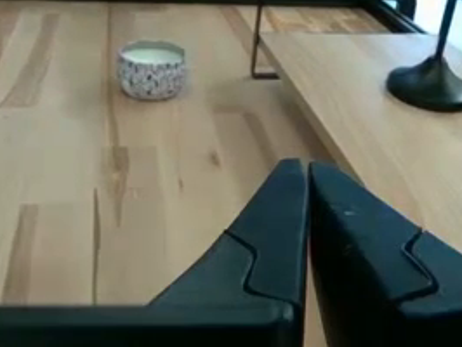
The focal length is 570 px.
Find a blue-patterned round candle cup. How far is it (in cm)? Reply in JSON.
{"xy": [150, 59], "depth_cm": 50.2}
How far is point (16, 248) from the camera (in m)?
0.312
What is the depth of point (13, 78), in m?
0.498
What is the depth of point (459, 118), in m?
0.411
